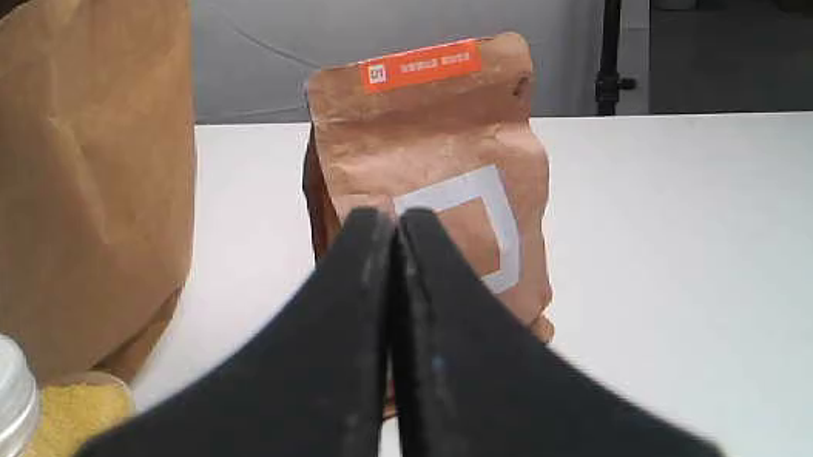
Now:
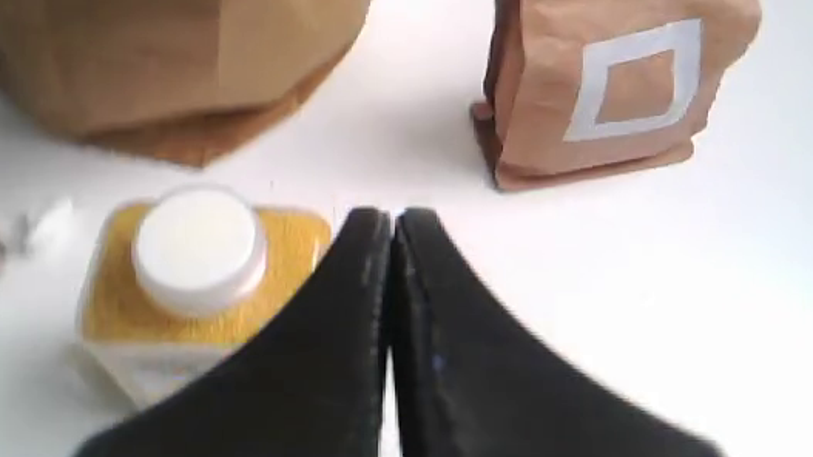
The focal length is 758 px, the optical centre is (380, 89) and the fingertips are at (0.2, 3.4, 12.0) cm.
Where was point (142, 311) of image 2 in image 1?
out of view
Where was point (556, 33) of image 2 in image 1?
[362, 189]
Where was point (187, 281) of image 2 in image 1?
out of view
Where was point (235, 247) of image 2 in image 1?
out of view
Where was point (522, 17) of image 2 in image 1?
[325, 178]
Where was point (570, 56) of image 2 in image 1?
[382, 210]
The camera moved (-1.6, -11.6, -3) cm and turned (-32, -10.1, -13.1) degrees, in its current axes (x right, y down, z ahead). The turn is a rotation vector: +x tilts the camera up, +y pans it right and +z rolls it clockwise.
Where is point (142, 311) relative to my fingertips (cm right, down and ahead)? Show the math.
Match in image 1: out of view, so can't triangulate
Depth ≈ 25.1 cm
Right of the camera = (x - centre x) * depth / focal length = (142 - 380) * 25.1 / 758 = -7.9 cm
Down from the camera = (y - centre y) * depth / focal length = (311 - 89) * 25.1 / 758 = 7.4 cm
Offset = (right, down, depth) - fingertips = (-7.9, 7.4, 25.1) - (0.2, 3.4, 12.0) = (-8.1, 4.0, 13.1) cm
If I closed now, would that point be between the fingertips? no
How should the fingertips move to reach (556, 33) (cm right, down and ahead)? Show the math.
Match in image 1: (362, 189)
Lens distortion: small
Corrected for the turn = (362, 189) rotated by (32, 10.1, 13.1) degrees = (532, -245)
Shift in y = -245 - 33 = -278 px
Pixels from centre = -245 - 89 = -334 px
Depth = (focal length * move down - pixels from centre * move ahead) / shift = (758 * (-11.6) - (-334) * (-3)) / (-278) = (-8792.8 - 1002) / (-278) = -9794.8 / (-278) = 35.2 cm
Right of the camera = (x - centre x) * depth / focal length = (556 - 380) * 35.2 / 758 = 8.2 cm
Down from the camera = (y - centre y) * depth / focal length = (33 - 89) * 35.2 / 758 = -2.6 cm
Offset = (right, down, depth) - fingertips = (8.2, -2.6, 35.2) - (0.2, 3.4, 12.0) = (8.0, -6.0, 23.2) cm
If I closed now, would that point be between the fingertips? no
